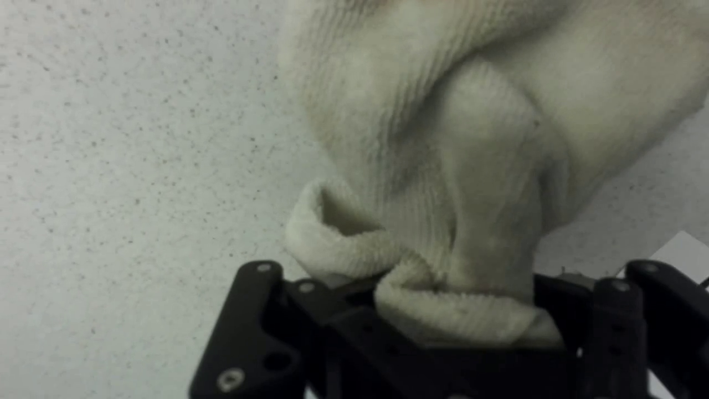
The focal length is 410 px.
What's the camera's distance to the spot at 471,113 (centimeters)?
About 10.2 centimetres.
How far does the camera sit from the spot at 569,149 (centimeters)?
About 10.9 centimetres.
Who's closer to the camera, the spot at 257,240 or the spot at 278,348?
The spot at 278,348.
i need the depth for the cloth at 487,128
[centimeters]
About 10.2 centimetres.
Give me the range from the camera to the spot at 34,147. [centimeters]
About 19.9 centimetres.
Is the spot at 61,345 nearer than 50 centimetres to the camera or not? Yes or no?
Yes.
